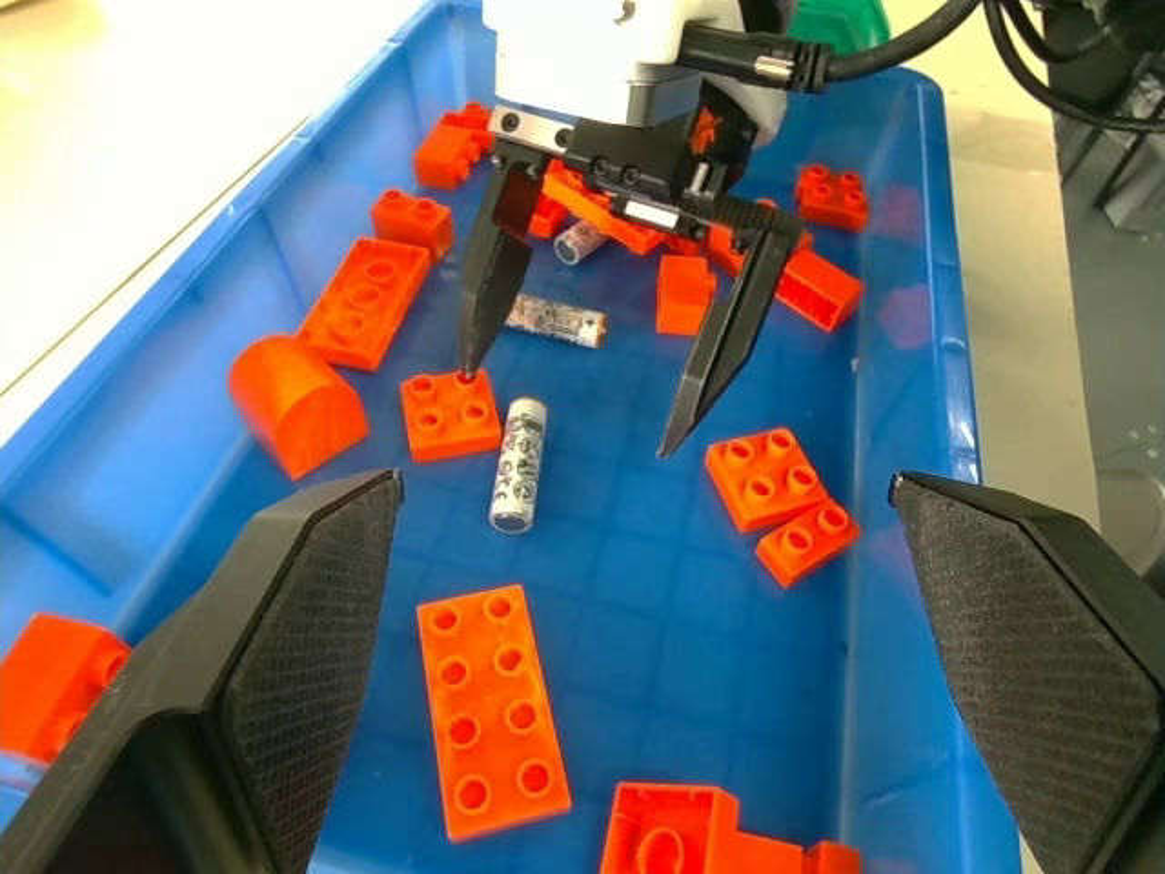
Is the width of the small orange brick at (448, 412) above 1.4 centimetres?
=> yes
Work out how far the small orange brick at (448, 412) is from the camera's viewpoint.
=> 9.7 inches
